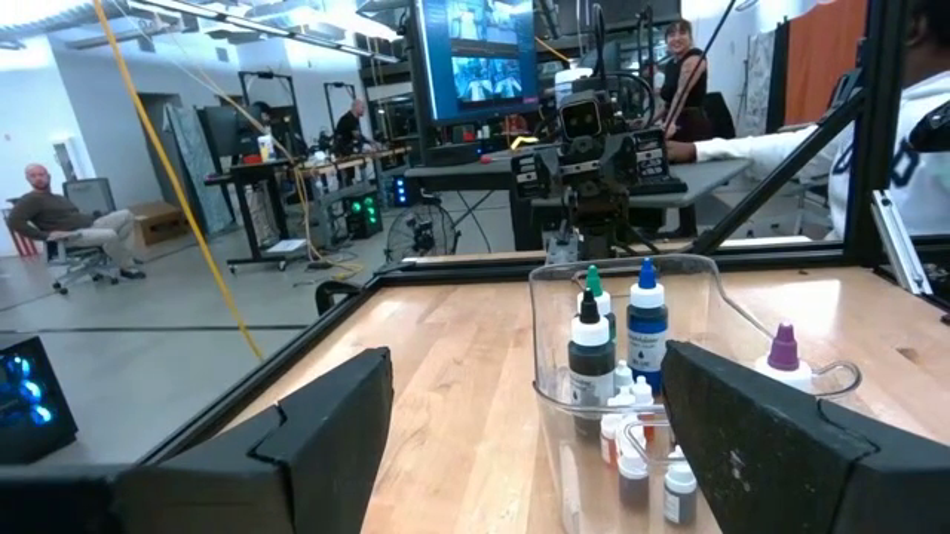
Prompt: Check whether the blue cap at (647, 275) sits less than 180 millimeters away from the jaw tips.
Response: no

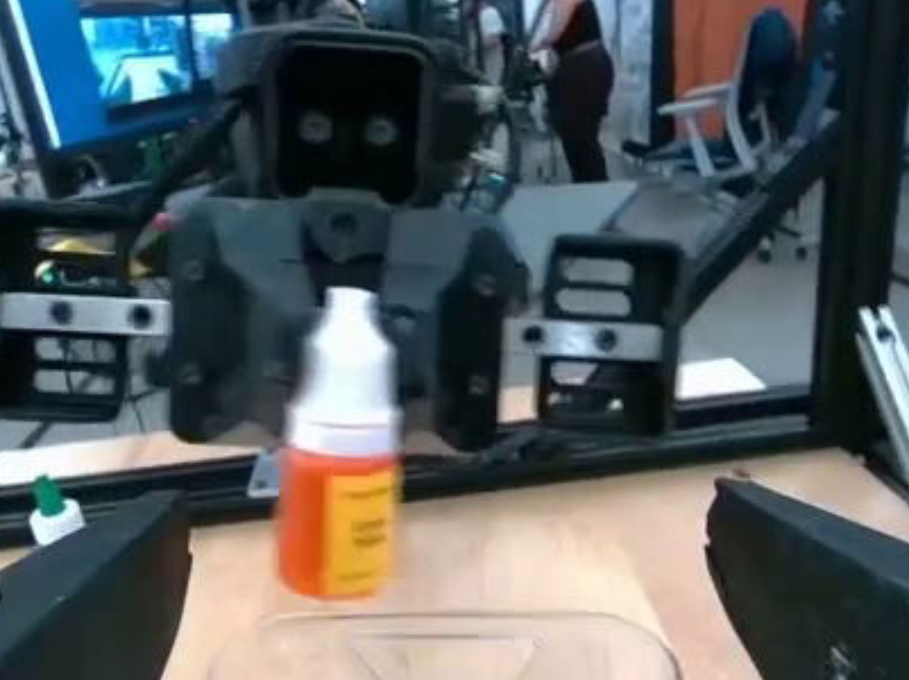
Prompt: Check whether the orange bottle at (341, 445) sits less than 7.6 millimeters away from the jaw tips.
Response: no

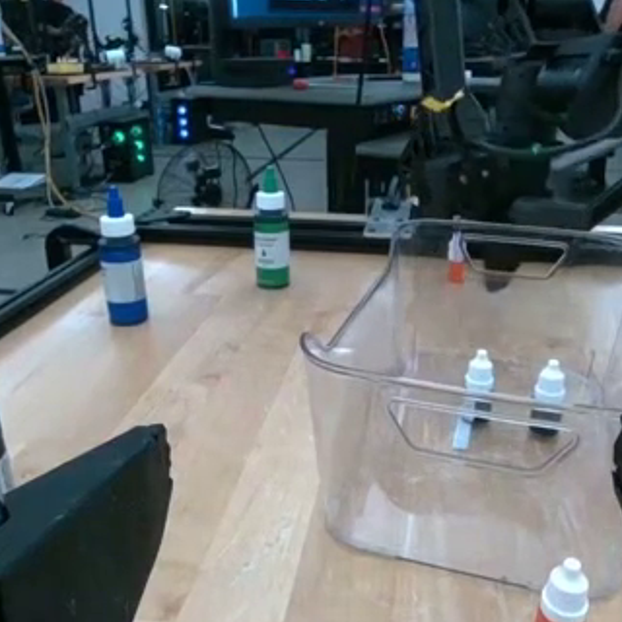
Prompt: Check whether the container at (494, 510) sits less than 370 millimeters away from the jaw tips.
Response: yes

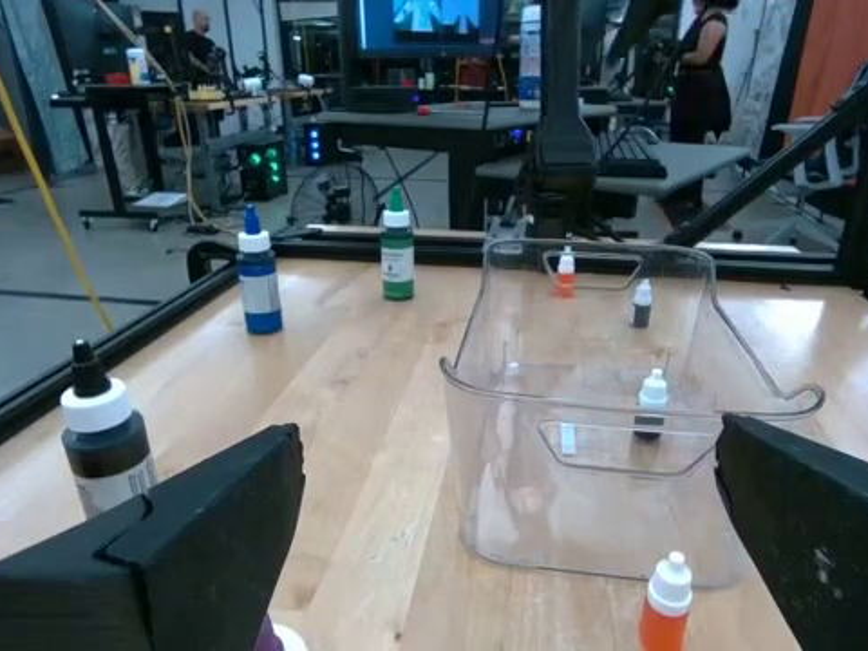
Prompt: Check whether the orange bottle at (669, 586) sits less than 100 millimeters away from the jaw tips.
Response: no

